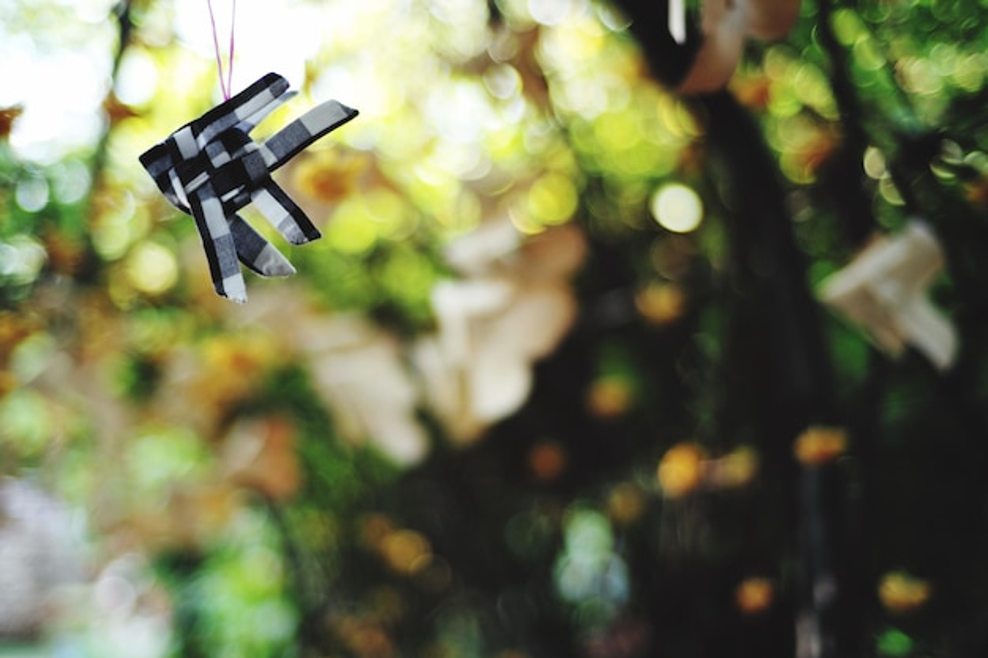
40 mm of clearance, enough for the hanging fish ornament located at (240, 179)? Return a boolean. false
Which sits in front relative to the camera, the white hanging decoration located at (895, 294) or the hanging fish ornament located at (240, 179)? the hanging fish ornament
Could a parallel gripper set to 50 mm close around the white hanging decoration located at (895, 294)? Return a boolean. false
